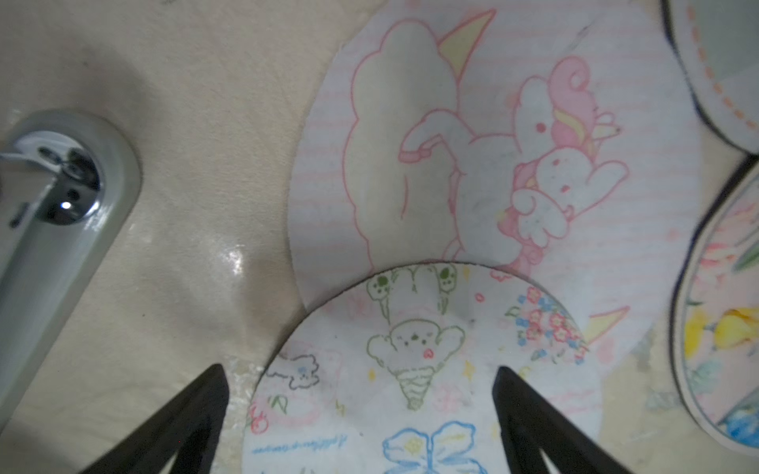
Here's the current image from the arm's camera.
Operator question: how far should I jog the arm left/right and up/down to center on the pink unicorn coaster at column 452, row 143? In m, please. Just the number. Positive means right and down.
[0.030, -0.070]
Find: distance between gripper tips and the butterfly coaster at column 411, row 357. In m, please. Just the number.
0.028
Tell me whether the jaws would still fall short of the pink unicorn coaster at column 452, row 143 once pushed 0.09 meters along their axis. Yes or no?
no
